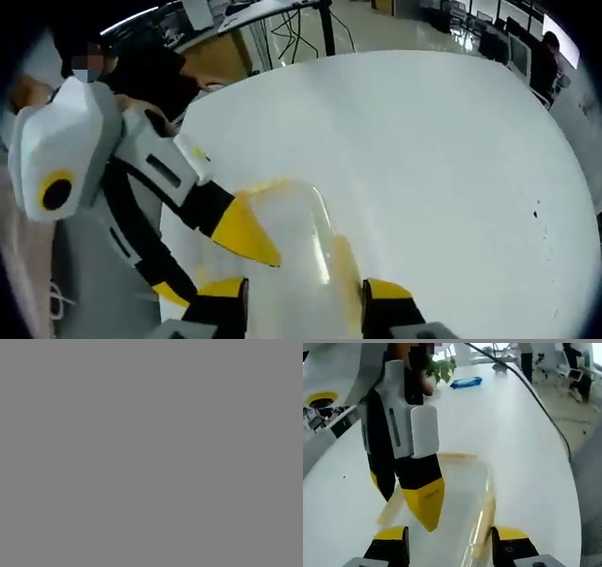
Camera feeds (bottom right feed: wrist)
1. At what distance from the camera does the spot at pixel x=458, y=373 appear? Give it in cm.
The spot at pixel x=458, y=373 sits about 117.5 centimeters away.
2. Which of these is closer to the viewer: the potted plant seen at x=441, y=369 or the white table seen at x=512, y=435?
I'd say the white table.
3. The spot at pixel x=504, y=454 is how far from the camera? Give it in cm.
Somewhere near 27.1 centimeters.
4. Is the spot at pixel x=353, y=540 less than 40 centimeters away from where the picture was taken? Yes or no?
Yes
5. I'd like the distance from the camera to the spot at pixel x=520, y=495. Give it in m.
It's 0.195 meters away.
